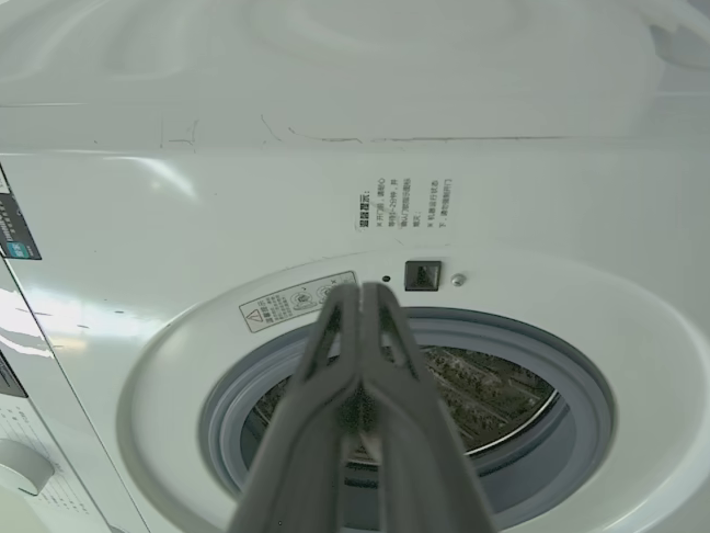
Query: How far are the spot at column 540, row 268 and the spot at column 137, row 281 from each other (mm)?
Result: 242 mm
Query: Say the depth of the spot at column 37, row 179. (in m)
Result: 0.27 m
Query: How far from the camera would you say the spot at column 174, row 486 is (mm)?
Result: 497 mm
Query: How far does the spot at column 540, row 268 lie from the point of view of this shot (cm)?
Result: 33 cm
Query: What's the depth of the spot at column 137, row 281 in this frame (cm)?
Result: 32 cm
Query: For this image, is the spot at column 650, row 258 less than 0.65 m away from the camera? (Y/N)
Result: Y
